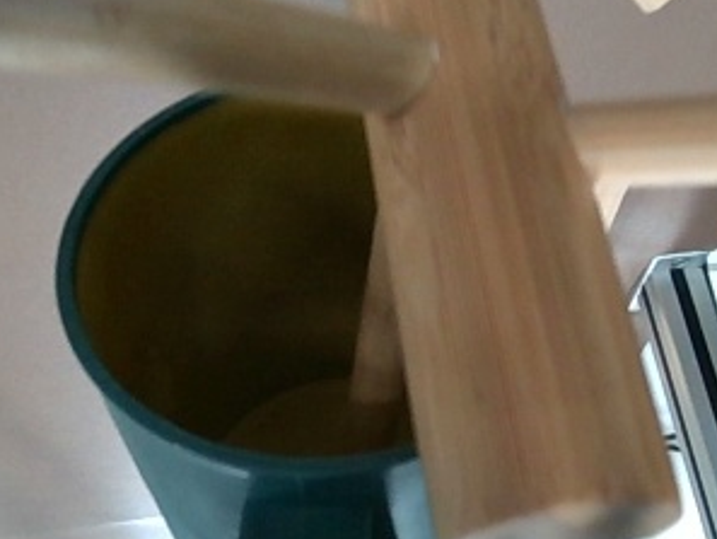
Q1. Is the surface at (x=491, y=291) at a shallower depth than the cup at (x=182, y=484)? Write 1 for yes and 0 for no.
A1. 1

